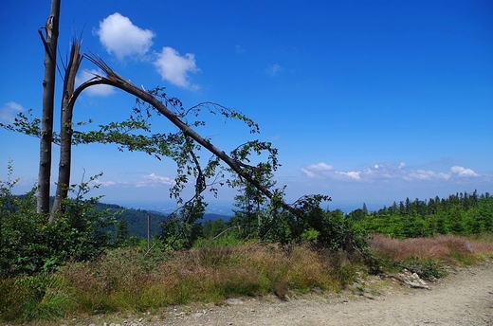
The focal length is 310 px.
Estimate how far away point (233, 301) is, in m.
6.43
